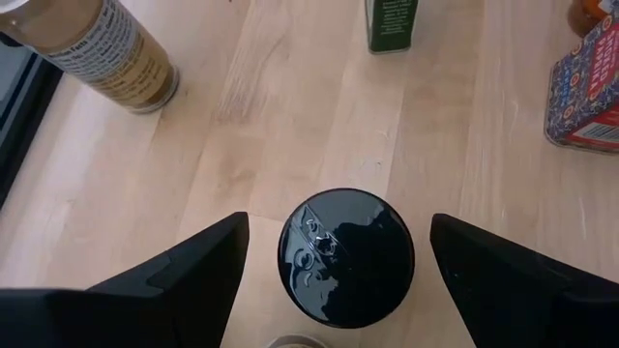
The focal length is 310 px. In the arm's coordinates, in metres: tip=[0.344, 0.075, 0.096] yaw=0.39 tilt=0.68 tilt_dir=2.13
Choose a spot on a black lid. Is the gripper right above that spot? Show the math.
Black lid: pixel (346, 253)
Going straight down, the gripper lands at: (340, 231)
Error right in the image: about 0.002 m
Error up in the image: about -0.008 m
Image right, in the arm's axes = (cos(yaw), sin(yaw)) = (cos(0.39), sin(0.39)) = (0.925, 0.380)
Image up, in the arm's axes = (-sin(yaw), cos(yaw)) = (-0.380, 0.925)
Move = error right * image right + error up * image up = 0.002 * (0.925, 0.380) + (-0.008) * (-0.380, 0.925) = (0.005, -0.007) m
Target = tip + move = (0.344, 0.075) + (0.005, -0.007) = (0.349, 0.068) m
Length of the move = sqrt(0.005^2 + (-0.007)^2) = 0.009 m
Lined up (within 0.02 m)? 0.009 < 0.02, so yes
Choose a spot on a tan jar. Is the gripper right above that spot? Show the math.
Tan jar: pixel (116, 48)
Going straight down, the gripper lands at: (340, 231)
Error right in the image: about -0.139 m
Error up in the image: about 0.122 m
Image right, in the arm's axes = (cos(yaw), sin(yaw)) = (cos(0.39), sin(0.39)) = (0.925, 0.380)
Image up, in the arm's axes = (-sin(yaw), cos(yaw)) = (-0.380, 0.925)
Move = error right * image right + error up * image up = -0.139 * (0.925, 0.380) + 0.122 * (-0.380, 0.925) = (-0.175, 0.060) m
Target = tip + move = (0.344, 0.075) + (-0.175, 0.060) = (0.169, 0.135) m
Length of the move = sqrt((-0.175)^2 + 0.060^2) = 0.185 m
Lined up (within 0.02 m)? 0.185 >= 0.02, so no
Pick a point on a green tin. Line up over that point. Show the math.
Green tin: pixel (392, 24)
Going straight down, the gripper lands at: (340, 231)
Error right in the image: about 0.036 m
Error up in the image: about 0.147 m
Image right, in the arm's axes = (cos(yaw), sin(yaw)) = (cos(0.39), sin(0.39)) = (0.925, 0.380)
Image up, in the arm's axes = (-sin(yaw), cos(yaw)) = (-0.380, 0.925)
Move = error right * image right + error up * image up = 0.036 * (0.925, 0.380) + 0.147 * (-0.380, 0.925) = (-0.023, 0.150) m
Target = tip + move = (0.344, 0.075) + (-0.023, 0.150) = (0.321, 0.225) m
Length of the move = sqrt((-0.023)^2 + 0.150^2) = 0.152 m
Lined up to begin with (within 0.02 m)? 0.152 >= 0.02, so no
